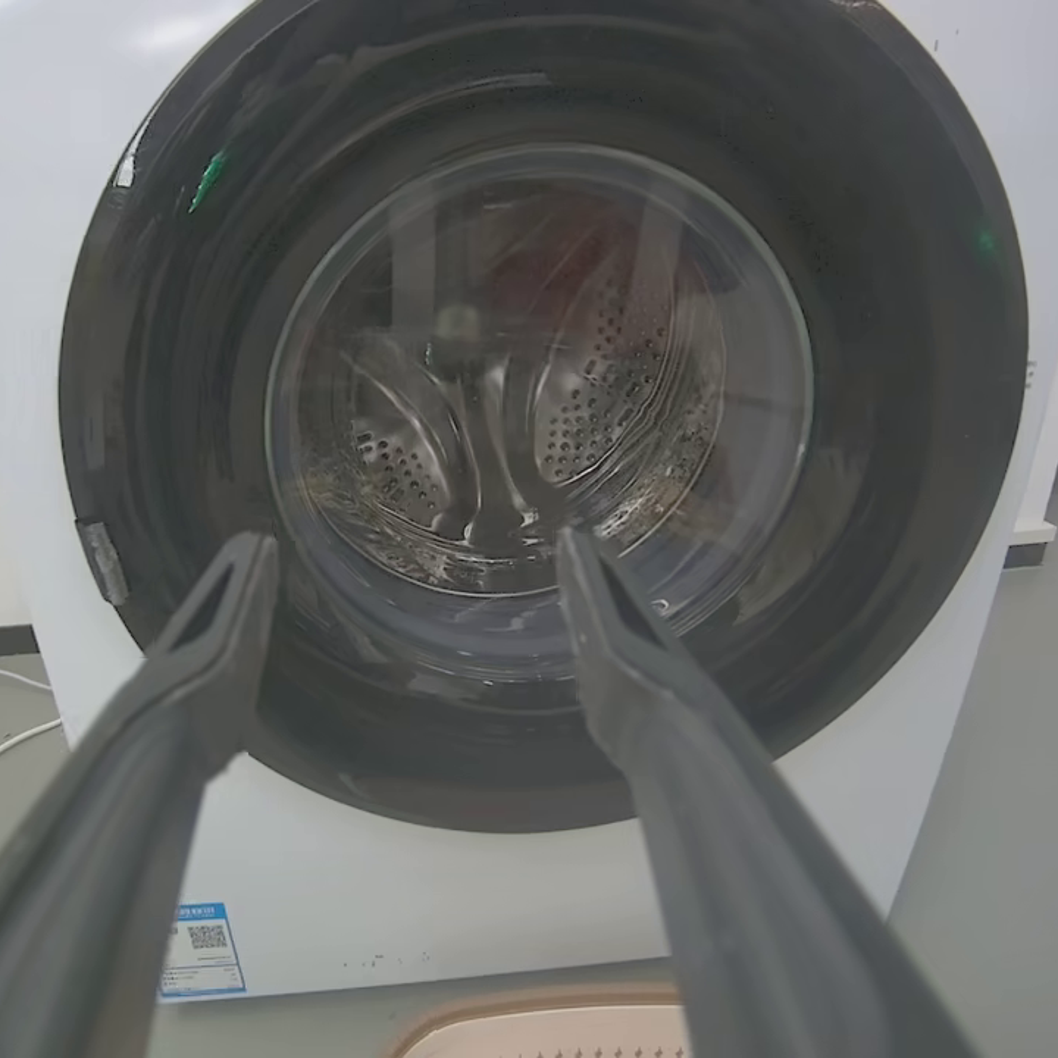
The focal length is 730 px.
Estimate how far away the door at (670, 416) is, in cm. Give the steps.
Actual size ≈ 48.5 cm
Edge pixels: (60, 416), (1020, 416)
Apparent size = 1020 - 60 = 960 px
Distance = focal length · actual size / apparent size = 730 · 48.5 / 960 = 36.9 cm
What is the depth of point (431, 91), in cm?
31.4
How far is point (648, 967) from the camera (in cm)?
59.6
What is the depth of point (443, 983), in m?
0.598
